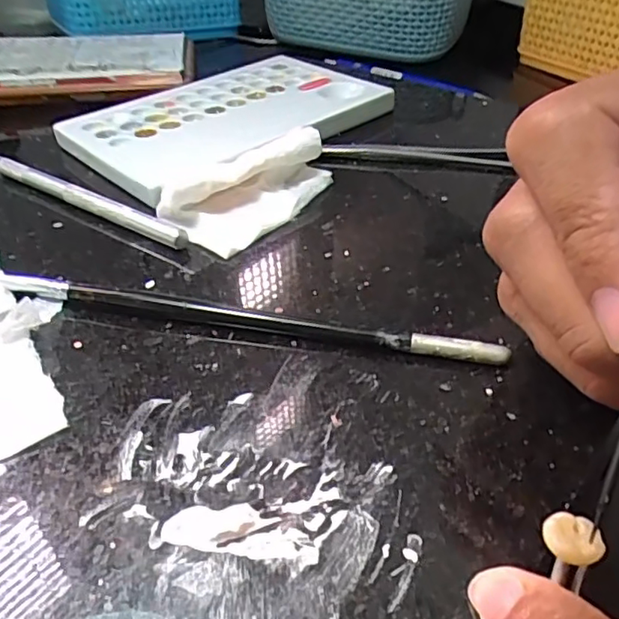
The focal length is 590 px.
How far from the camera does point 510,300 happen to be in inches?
5.61

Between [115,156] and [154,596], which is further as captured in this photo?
[115,156]

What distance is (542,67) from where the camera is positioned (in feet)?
1.426

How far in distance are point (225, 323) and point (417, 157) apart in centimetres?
13.7

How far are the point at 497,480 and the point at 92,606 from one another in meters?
0.095

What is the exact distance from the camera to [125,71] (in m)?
0.348

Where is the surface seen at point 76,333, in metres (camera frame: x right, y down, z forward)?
(-0.074, 0.008, 0.189)

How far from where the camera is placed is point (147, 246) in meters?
0.234

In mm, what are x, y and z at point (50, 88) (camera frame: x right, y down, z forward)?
(-149, -127, 341)

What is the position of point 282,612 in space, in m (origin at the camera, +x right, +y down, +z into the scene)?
(-0.006, 0.062, 0.121)

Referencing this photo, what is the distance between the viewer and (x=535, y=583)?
11.4cm

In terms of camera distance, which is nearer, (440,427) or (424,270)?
(440,427)

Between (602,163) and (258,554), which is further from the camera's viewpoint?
(258,554)

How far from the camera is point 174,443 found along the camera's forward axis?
155 millimetres

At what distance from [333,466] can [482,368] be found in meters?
0.055

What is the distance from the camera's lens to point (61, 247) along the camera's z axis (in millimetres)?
231

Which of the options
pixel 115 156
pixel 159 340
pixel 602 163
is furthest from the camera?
pixel 115 156

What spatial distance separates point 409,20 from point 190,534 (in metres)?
0.400

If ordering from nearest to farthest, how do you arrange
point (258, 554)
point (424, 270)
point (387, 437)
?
point (258, 554), point (387, 437), point (424, 270)

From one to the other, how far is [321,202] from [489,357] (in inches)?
4.20

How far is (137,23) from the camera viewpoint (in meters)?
0.431

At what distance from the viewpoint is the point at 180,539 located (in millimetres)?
134

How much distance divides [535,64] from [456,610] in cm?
42.0
